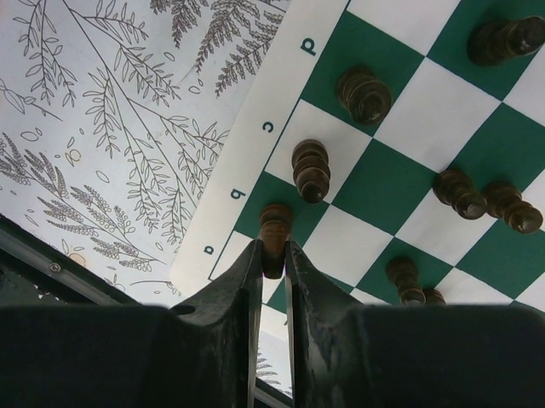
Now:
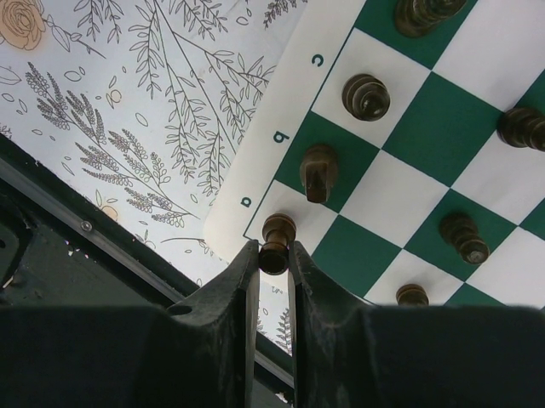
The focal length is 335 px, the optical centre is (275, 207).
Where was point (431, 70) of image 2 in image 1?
[372, 137]
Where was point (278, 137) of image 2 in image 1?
[235, 194]
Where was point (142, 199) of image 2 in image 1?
[109, 247]
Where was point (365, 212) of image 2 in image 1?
[319, 257]
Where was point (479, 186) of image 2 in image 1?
[420, 235]
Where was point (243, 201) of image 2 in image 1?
[206, 249]
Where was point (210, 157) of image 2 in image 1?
[172, 210]
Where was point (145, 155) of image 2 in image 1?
[108, 208]
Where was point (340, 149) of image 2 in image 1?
[293, 204]
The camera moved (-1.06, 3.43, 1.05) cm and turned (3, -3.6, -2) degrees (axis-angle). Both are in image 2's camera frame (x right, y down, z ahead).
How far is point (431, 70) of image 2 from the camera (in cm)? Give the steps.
Match in image 1: (372, 137)
Lens distortion: small
With the camera's turn undone = (372, 137) rotated by (-3, 3.6, 2) degrees = (396, 158)
Shift in y = 158 − 70 = 88 px
Pixels from centre = 158 − 207 = -49 px
Depth = (focal length × move down − pixels from centre × move ahead) / shift = (335 × 3.43 − (-49) × 1.05) / 88 = (1149.05 − (-51.45)) / 88 = 1200.5 / 88 = 13.6 cm
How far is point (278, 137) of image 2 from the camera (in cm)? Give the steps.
Match in image 1: (235, 194)
Lens distortion: small
With the camera's turn undone = (235, 194) rotated by (-3, 3.6, 2) degrees = (256, 211)
Shift in y = 211 − 137 = 74 px
Pixels from centre = 211 − 207 = 4 px
Depth = (focal length × move down − pixels from centre × move ahead) / shift = (335 × 3.43 − 4 × 1.05) / 74 = (1149.05 − 4.2) / 74 = 1144.85 / 74 = 15.5 cm
